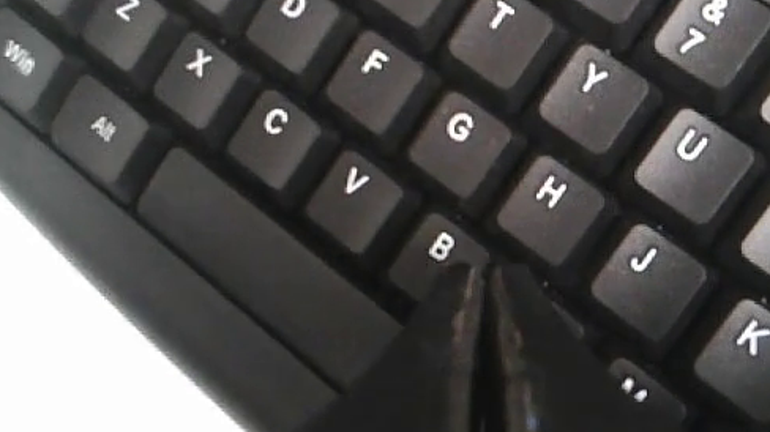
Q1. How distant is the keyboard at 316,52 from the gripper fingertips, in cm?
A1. 6 cm.

